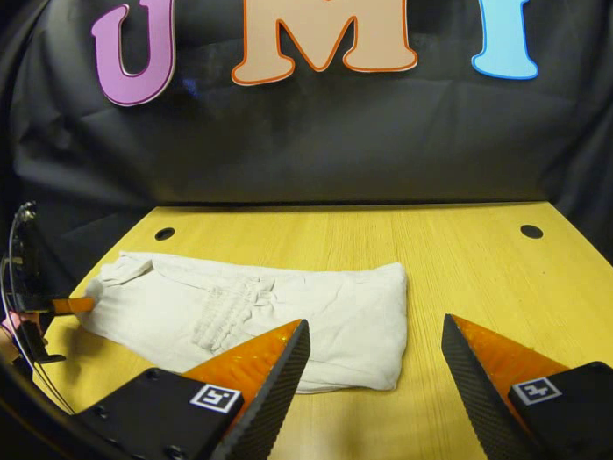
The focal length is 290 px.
Prompt: nearer the camera? the point at <164, 187> or the table at pixel <493, 269>
Response: The table at pixel <493, 269>

Prompt: nearer the camera? the point at <261, 158> or the point at <349, 377>
Response: The point at <349, 377>

Prompt: nearer the camera? the point at <186, 194> or the point at <307, 255>
Response: The point at <307, 255>

Prompt: nearer the camera? the point at <380, 208> or the point at <423, 410>
Response: The point at <423, 410>

Prompt: What distance separates the table at pixel <493, 269> from the point at <307, 255>? Use cm.
Response: Approximately 38.9 cm

